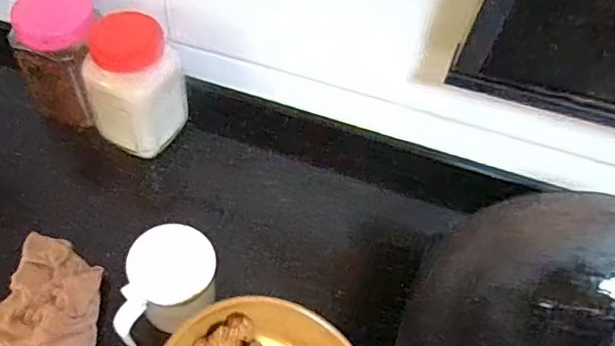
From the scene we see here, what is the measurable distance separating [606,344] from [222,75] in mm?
544

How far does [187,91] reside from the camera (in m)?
0.807

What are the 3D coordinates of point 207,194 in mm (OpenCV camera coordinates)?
(-152, 32, 837)

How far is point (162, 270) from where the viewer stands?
600 millimetres

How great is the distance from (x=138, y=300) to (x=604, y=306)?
47.9cm

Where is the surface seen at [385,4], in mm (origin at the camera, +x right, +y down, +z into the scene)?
(82, -194, 723)

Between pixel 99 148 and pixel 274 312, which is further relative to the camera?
pixel 99 148

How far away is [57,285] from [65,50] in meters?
0.315

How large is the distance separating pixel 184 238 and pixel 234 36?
292 millimetres

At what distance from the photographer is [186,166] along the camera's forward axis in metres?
0.830

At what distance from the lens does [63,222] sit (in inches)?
33.26

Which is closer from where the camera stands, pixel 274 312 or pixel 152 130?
pixel 274 312

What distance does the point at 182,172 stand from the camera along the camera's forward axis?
82.9 centimetres

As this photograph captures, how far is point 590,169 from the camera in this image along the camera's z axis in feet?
2.669

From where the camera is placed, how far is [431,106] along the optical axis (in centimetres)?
79.7

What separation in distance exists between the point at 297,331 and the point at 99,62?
0.416 meters

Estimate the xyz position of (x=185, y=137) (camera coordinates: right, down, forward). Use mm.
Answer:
(-181, -52, 826)

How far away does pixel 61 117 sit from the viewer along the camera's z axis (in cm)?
81.5

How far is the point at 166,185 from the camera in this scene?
0.827 metres

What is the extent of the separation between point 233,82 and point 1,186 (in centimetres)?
40.6
